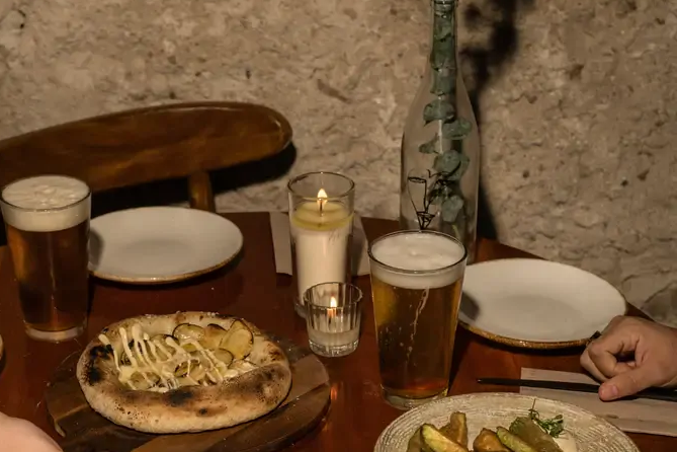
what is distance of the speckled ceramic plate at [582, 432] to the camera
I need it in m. around 1.489 m
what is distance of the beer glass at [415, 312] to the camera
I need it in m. around 1.524 m
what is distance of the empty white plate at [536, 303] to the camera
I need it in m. around 1.760 m
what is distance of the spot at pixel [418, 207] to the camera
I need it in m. around 1.792 m
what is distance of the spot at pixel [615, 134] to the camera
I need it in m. around 2.287 m
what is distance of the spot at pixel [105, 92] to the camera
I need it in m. around 2.225 m
